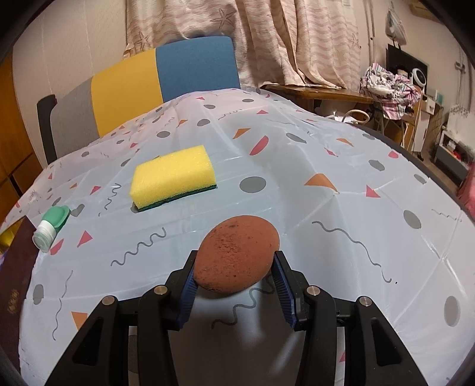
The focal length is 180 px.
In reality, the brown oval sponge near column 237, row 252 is 5 cm wide.
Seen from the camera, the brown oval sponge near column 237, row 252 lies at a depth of 10 cm.
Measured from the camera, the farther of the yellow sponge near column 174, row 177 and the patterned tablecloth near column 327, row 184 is the yellow sponge.
